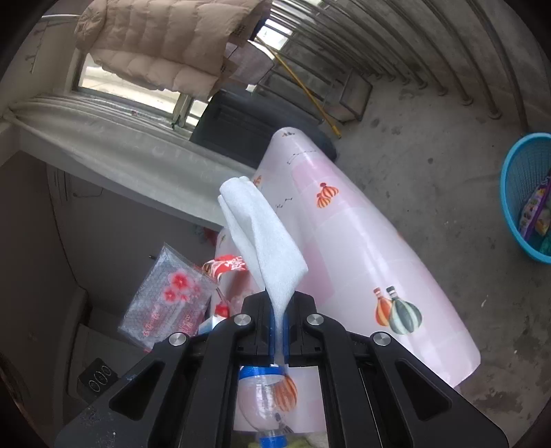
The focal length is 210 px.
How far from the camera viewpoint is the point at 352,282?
0.194 metres

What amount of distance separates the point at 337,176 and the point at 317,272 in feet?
0.531

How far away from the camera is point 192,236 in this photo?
2.058 m

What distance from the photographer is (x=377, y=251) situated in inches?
7.33

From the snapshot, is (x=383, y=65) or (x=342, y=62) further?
(x=342, y=62)

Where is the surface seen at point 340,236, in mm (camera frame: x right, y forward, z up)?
(73, 235, -11)

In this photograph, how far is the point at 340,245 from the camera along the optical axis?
0.229 m

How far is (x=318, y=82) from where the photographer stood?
1256 mm

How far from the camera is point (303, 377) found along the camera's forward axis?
0.635ft

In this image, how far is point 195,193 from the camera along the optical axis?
3.591 ft

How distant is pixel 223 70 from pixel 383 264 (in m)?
0.885

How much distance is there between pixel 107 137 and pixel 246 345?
120.5 centimetres

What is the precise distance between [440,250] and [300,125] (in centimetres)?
92.3

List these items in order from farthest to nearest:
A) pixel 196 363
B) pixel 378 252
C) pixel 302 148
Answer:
1. pixel 302 148
2. pixel 378 252
3. pixel 196 363

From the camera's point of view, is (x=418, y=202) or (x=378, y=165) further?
(x=378, y=165)

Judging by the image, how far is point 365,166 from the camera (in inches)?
35.42

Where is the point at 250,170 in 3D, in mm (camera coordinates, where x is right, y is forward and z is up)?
(-146, 1164, 322)
